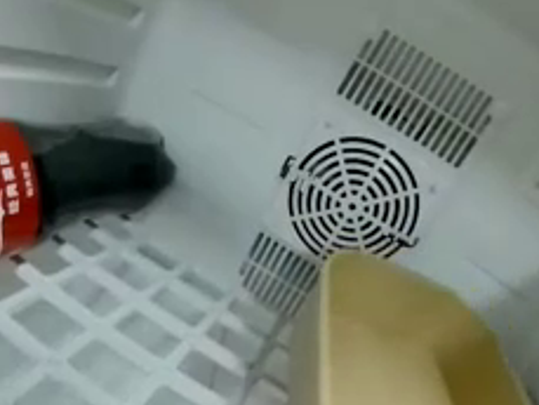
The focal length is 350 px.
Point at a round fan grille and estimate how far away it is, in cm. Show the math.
Location: (351, 196)
Edges: (285, 195), (420, 195)
Span in the image = 420 - 285 = 135 px
True span: about 8.6 cm
Depth = focal length * true span / span in the image = 350 * 8.6 / 135 = 22.3 cm
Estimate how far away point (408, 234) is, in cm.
22.6
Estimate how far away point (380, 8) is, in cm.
18.4
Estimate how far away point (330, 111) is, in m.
0.209
